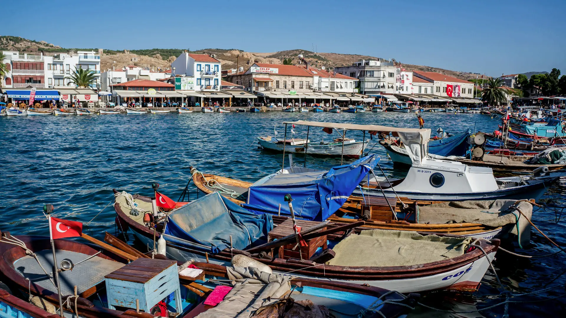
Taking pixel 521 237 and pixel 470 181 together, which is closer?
pixel 521 237

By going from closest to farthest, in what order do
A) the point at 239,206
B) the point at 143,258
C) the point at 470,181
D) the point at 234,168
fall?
the point at 143,258
the point at 239,206
the point at 470,181
the point at 234,168

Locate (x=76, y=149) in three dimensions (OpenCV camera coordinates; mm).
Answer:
(-15793, -733, 31266)

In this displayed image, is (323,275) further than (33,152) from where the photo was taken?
No

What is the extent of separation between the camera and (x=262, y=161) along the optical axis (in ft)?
89.0

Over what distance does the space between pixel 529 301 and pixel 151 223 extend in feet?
30.0

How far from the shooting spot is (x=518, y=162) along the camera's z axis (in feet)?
72.1

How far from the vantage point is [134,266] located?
670 cm

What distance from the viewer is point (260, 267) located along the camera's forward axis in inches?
311

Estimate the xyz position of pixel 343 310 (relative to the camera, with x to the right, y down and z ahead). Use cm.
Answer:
(101, 253, 683)

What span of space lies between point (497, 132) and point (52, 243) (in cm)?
2841

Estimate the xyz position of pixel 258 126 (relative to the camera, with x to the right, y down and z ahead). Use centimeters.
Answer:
(-307, -394, 5031)

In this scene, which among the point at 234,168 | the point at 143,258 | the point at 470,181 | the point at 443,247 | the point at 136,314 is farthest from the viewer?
the point at 234,168

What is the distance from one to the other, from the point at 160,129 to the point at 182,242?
3937cm

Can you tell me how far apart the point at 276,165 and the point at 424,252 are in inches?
674

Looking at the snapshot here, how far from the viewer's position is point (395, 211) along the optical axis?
38.6 ft

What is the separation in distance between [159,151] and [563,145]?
27017 millimetres

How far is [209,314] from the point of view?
19.6 ft

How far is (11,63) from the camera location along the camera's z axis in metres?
68.4

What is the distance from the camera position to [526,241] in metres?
11.5

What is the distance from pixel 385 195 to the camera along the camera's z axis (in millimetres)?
12445

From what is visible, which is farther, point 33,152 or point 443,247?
point 33,152

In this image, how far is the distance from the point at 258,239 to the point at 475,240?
16.1ft
